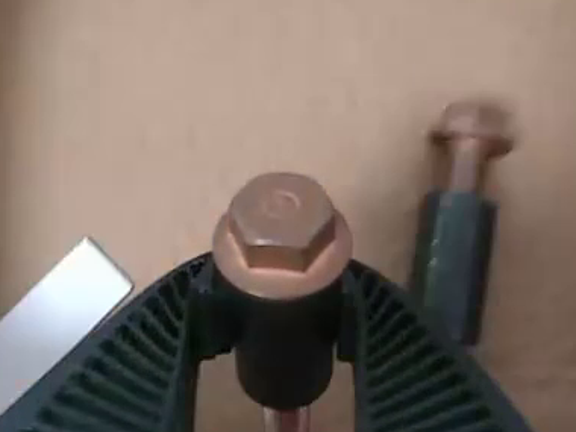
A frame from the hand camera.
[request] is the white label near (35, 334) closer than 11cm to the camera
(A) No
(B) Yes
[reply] A
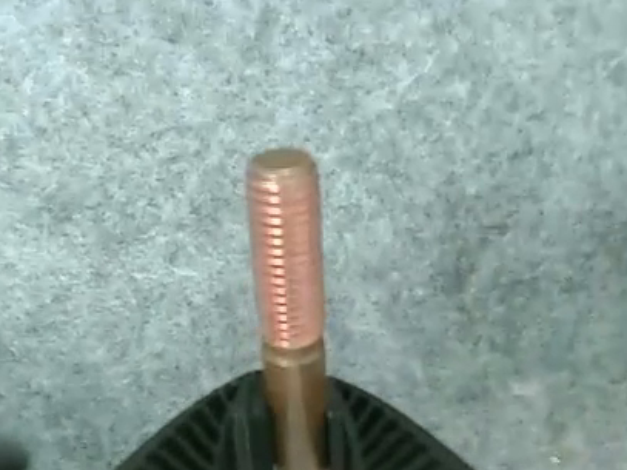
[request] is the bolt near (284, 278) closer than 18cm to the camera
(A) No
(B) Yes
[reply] B
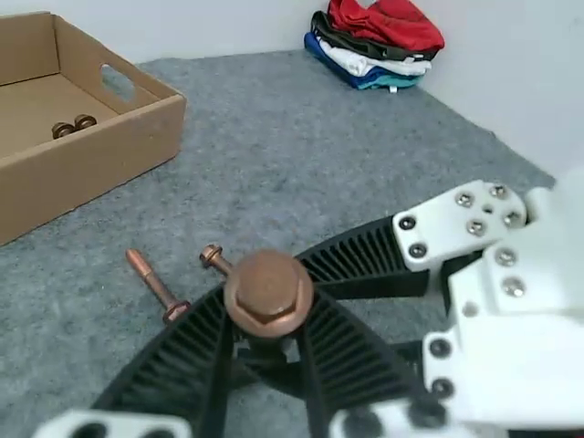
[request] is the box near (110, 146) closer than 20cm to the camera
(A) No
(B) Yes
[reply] A
